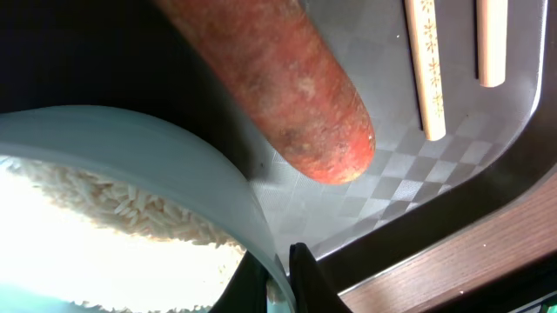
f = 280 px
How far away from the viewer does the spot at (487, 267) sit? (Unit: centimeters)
Estimated at 19.7 centimeters.

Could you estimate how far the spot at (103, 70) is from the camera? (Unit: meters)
Depth: 0.079 meters.

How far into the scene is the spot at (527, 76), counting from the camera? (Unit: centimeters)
Maybe 11.0 centimeters.

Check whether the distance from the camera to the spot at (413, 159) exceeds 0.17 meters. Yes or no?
No.

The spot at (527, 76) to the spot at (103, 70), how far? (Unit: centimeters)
approx 15.1 centimeters

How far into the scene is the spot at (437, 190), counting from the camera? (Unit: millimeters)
Its depth is about 137 millimeters.

